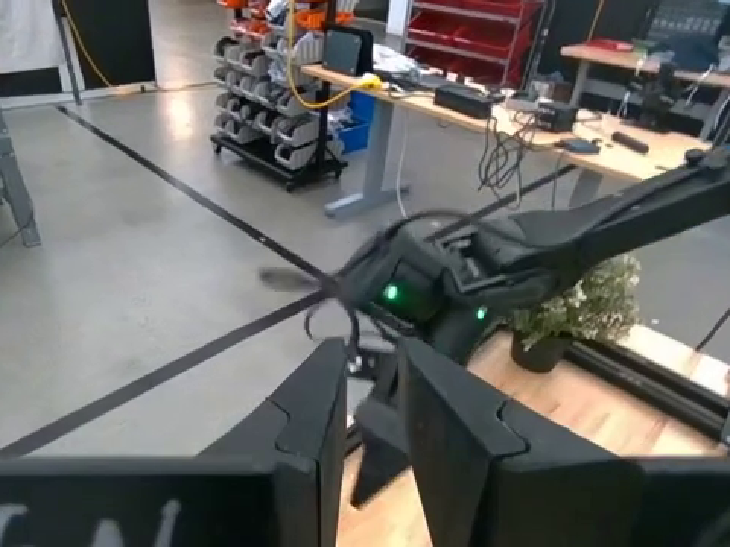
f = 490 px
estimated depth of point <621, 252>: 0.41 meters
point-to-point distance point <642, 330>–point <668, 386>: 0.12 meters
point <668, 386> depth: 0.73 meters
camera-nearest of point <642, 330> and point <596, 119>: point <642, 330>
